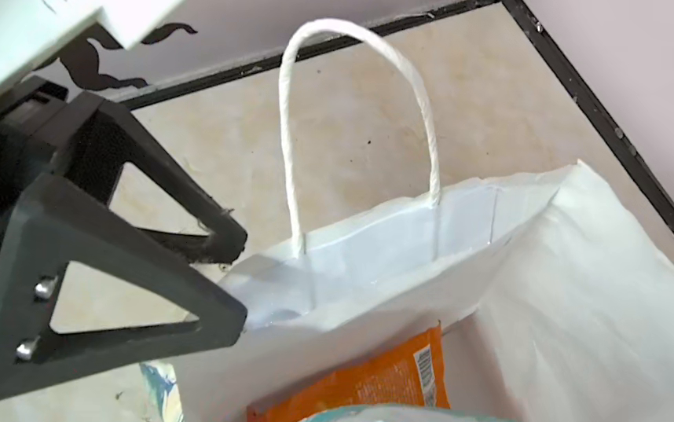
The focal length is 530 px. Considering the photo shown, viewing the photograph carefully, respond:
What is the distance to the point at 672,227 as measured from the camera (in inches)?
20.85

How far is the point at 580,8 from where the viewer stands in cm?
59.8

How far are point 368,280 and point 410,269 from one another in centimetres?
2.2

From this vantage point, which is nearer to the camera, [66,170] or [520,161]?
[66,170]

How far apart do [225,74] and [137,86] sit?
100 millimetres

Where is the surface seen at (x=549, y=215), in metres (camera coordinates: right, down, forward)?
(0.114, 0.002, 0.271)

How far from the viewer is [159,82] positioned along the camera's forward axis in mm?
658

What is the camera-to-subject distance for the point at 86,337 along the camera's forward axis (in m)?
0.190

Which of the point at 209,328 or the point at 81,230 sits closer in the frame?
the point at 81,230

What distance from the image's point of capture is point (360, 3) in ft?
2.206

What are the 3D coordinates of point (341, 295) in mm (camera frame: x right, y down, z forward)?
(4, 38, 261)

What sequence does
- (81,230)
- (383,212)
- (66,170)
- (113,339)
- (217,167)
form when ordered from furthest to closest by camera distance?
(217,167), (383,212), (66,170), (113,339), (81,230)

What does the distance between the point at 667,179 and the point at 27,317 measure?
60.4 cm

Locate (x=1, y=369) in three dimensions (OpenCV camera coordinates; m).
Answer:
(-0.099, 0.044, 0.176)

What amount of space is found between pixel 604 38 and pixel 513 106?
0.132m

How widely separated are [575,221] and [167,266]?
0.620 feet

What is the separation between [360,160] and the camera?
21.89 inches

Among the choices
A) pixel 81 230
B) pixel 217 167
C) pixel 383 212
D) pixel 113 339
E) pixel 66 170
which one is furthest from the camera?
pixel 217 167

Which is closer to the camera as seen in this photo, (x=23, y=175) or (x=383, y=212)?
(x=23, y=175)

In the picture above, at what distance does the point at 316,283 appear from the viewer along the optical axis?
0.248 metres

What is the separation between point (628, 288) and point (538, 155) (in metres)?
0.349

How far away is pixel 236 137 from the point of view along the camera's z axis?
0.568 m

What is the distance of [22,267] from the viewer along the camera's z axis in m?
0.165
